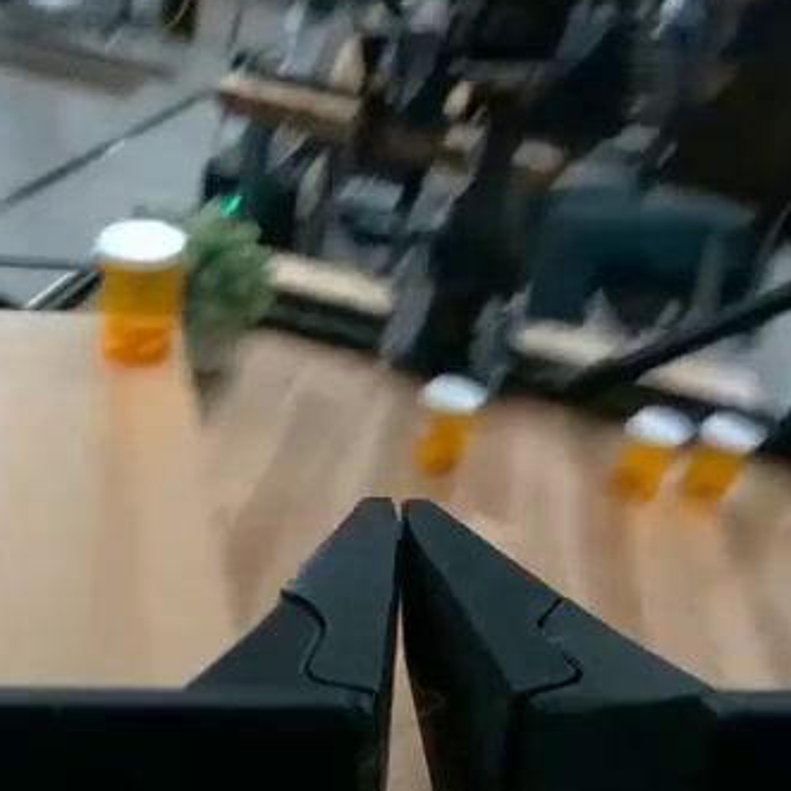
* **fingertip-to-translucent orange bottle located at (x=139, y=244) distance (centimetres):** 33.7
